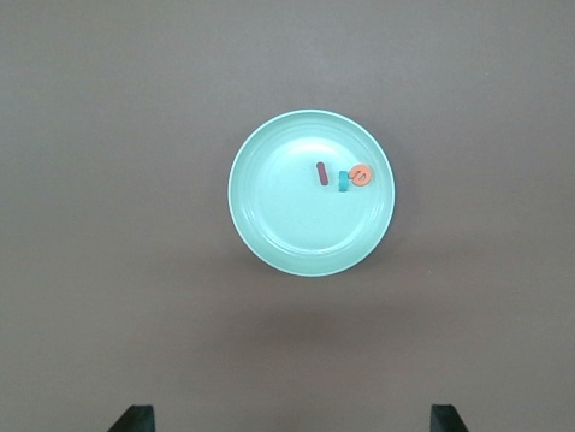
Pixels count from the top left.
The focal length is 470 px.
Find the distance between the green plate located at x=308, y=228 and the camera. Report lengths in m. 0.577 metres
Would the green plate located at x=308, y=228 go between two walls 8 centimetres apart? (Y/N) N
